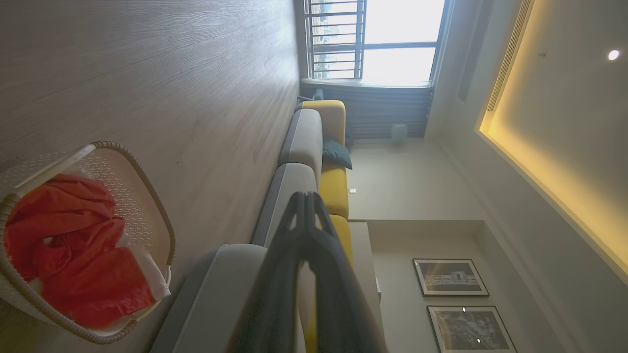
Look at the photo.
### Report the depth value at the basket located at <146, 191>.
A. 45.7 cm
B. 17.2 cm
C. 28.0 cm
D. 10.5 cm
A.

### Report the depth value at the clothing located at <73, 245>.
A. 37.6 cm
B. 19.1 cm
A.

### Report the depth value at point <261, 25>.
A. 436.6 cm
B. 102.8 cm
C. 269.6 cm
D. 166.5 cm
D.

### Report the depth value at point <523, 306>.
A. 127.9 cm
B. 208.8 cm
B.

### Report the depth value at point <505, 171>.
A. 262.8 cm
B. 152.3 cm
A.

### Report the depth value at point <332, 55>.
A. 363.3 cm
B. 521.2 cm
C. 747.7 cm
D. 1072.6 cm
A.

